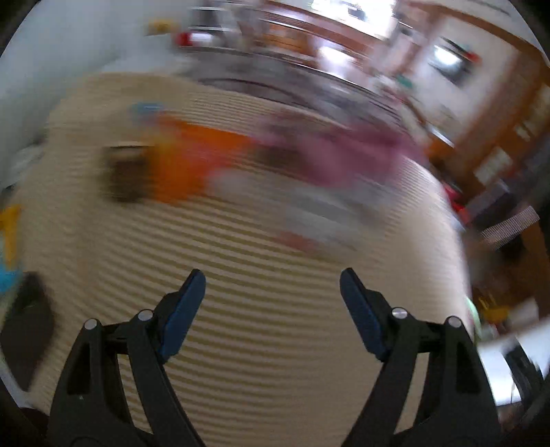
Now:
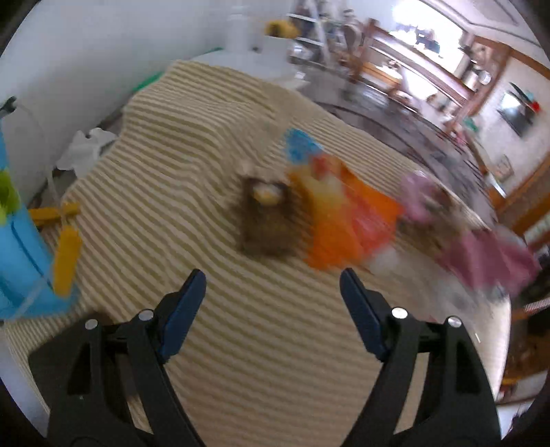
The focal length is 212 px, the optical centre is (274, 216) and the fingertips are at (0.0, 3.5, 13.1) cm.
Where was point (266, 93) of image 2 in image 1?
[145, 83]
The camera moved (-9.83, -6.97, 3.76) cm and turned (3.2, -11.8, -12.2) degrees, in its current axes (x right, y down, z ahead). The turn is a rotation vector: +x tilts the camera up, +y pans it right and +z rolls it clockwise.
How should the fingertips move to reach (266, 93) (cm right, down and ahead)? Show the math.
In image 1: (145, 83)
Lens distortion: too large to triangulate
Depth by eye: about 27.3 cm
Right of the camera: about -1.0 cm
Down from the camera: about -17.9 cm
Offset = (right, down, depth) - fingertips = (-1.0, -17.9, 27.3) - (0.0, 3.5, 13.1) = (-1.0, -21.4, 14.2) cm
Between the fingers? no
